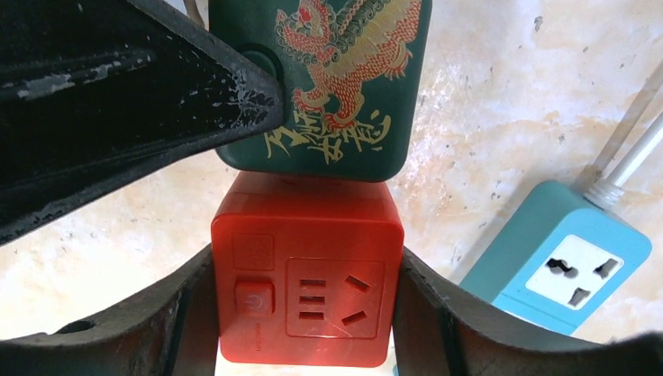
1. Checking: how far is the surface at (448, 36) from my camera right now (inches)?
That's 7.0 in.
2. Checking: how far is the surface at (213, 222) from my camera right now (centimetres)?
11.4 cm, roughly.
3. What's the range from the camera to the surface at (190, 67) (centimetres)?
The surface at (190, 67) sits about 8.5 cm away.
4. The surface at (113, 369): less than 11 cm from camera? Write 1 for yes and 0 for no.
1
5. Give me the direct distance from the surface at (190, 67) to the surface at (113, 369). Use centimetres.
Close to 6.1 cm.
